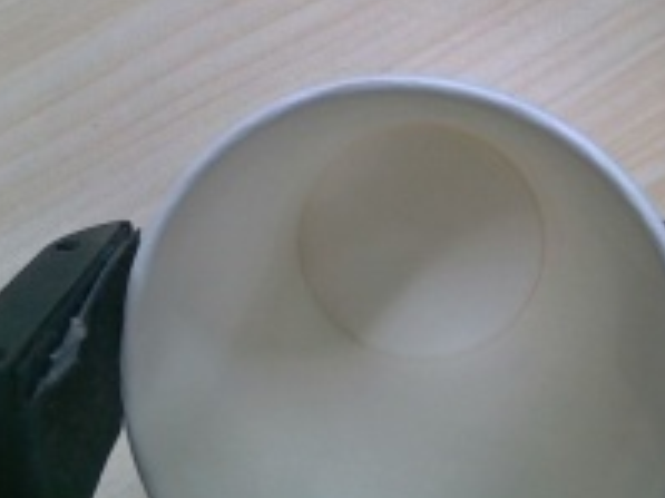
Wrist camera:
Measured from the camera, is the spot at (x=125, y=389) farther than the spot at (x=365, y=289)? Answer in JSON.
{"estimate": false}
I want to know how far the spot at (x=302, y=78) is from the camera. I need it in m. Answer in JSON.
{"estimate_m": 0.190}
In this image, is the spot at (x=335, y=249) over 0.3 m away from the camera? Answer in JSON.
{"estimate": false}
What depth does the camera see the spot at (x=616, y=399) at in m? Answer in JSON.
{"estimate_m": 0.093}
Give me the range from the camera to the spot at (x=222, y=459). I need it in m. Answer in JSON.
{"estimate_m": 0.094}
Camera distance of the spot at (x=95, y=305) in m? Answer in JSON.
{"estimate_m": 0.080}
